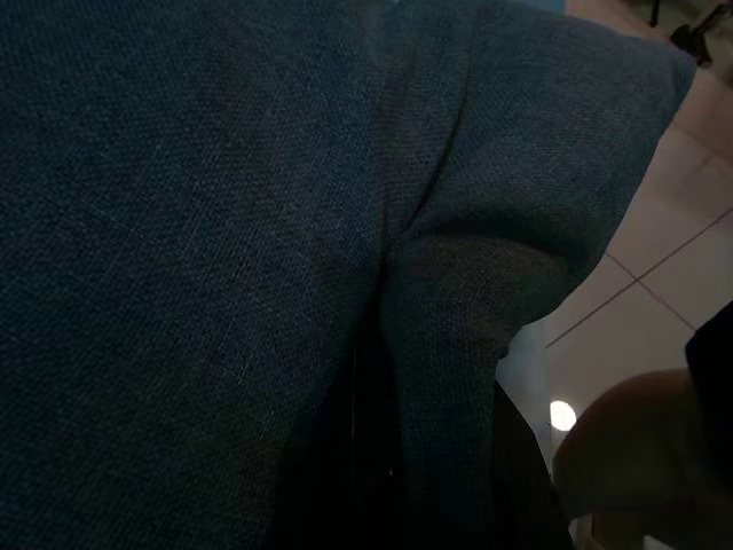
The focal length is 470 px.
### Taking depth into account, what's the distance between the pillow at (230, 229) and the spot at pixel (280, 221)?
Somewhere around 7 mm.

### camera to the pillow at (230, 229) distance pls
67 mm.

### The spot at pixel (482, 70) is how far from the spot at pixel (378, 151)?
~32 mm

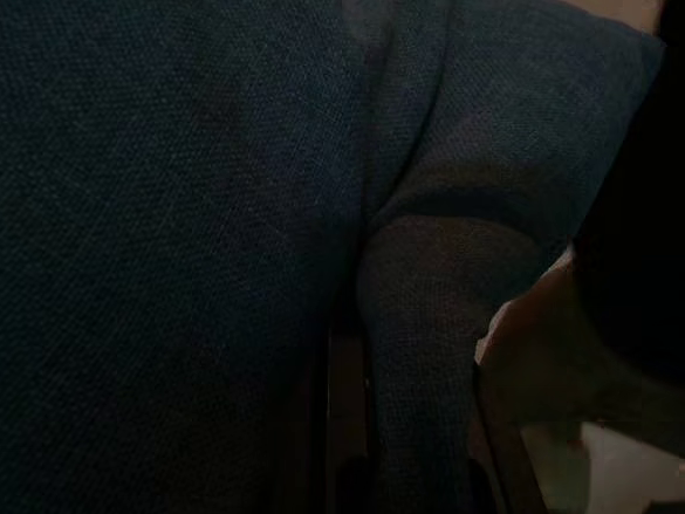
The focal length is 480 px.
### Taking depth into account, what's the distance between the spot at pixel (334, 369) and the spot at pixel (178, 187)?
Somewhere around 34 mm.

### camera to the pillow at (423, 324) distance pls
67 mm.

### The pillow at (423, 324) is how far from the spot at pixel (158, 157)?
~42 mm

